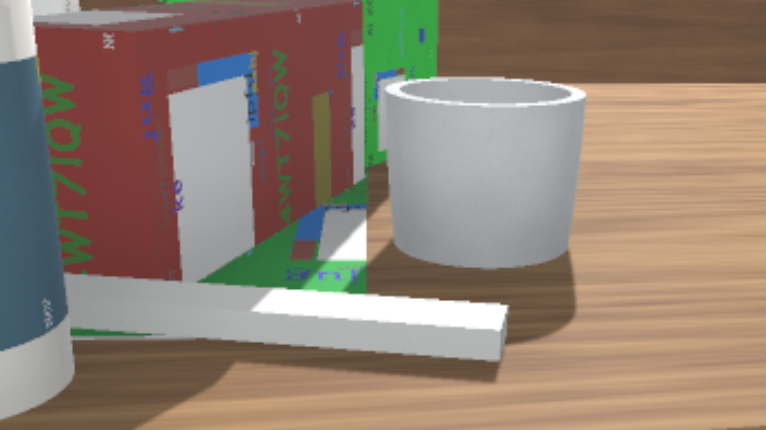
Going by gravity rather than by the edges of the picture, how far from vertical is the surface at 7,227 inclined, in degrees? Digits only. 0
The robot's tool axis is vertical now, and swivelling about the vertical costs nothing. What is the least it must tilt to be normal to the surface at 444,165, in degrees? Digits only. 87
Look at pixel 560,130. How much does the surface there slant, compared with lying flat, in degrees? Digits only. 88
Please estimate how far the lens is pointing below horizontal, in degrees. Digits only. 15
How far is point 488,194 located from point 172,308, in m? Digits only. 0.103
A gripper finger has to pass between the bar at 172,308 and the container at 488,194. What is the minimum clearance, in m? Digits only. 0.055
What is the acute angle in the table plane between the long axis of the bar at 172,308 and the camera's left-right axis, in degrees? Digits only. 13
